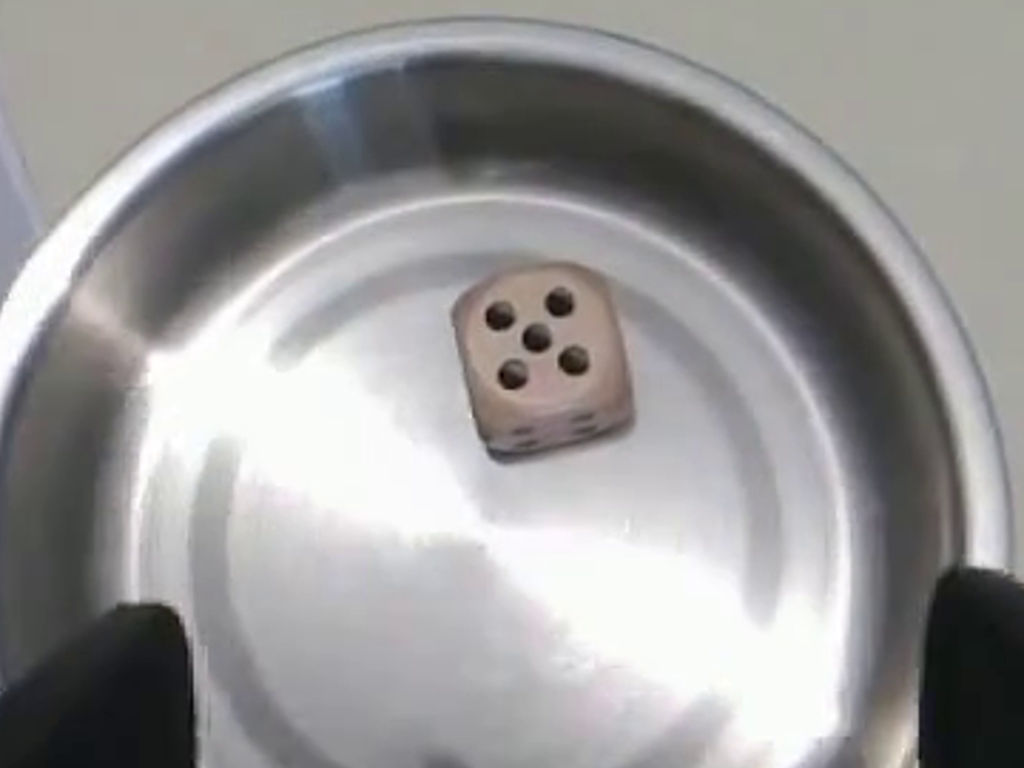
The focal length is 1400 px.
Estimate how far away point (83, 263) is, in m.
0.252
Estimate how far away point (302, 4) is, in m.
0.310
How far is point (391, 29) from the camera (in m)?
0.258
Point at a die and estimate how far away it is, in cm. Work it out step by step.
Pixel: (539, 331)
Edges: (526, 269), (561, 445)
Apparent size = √((561 − 526)² + (445 − 269)²) = 179 px
Real size ≈ 3.5 cm
Distance from the camera = focal length × real size ÷ apparent size = 1400 × 3.5 ÷ 179 = 27.4 cm
